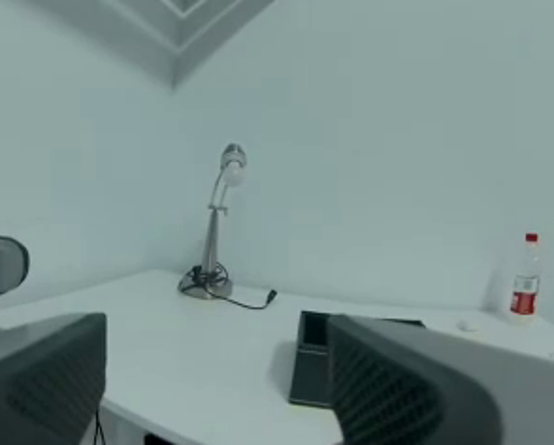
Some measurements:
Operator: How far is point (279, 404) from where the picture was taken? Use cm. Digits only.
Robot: 38.1
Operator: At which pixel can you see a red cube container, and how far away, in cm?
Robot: Not in view.
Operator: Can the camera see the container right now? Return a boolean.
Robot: True
